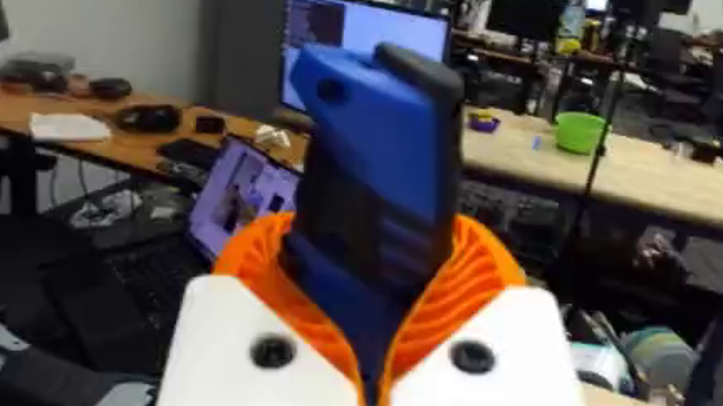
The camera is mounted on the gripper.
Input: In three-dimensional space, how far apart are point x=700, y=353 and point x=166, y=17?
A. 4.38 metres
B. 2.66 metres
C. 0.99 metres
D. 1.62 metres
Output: B
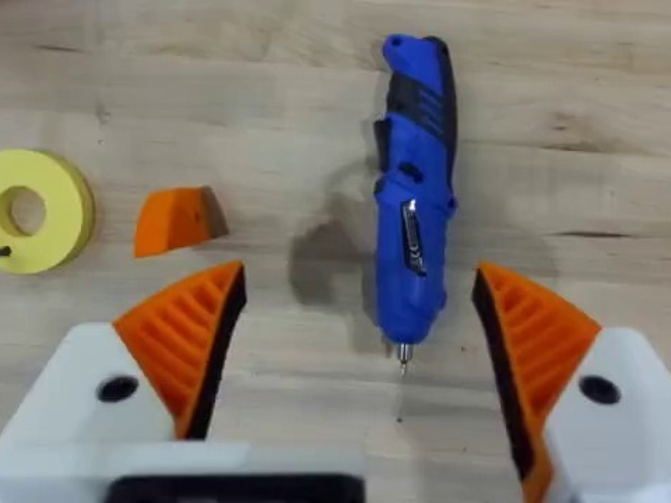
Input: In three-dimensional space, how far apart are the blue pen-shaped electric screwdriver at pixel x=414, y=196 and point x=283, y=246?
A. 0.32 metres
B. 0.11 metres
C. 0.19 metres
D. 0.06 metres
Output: B
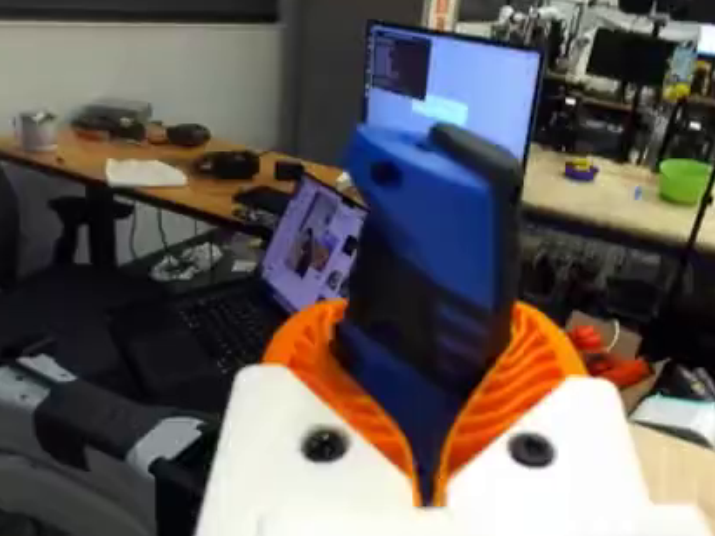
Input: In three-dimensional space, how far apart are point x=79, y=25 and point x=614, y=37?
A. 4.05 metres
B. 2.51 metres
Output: A
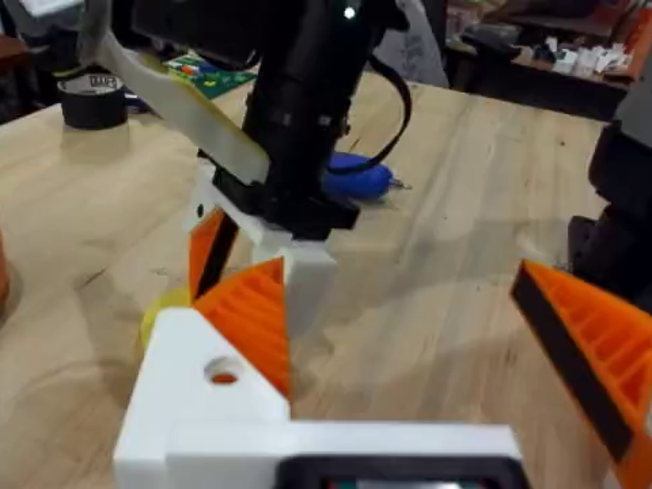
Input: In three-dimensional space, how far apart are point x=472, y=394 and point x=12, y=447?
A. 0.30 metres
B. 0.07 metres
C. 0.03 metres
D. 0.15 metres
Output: A
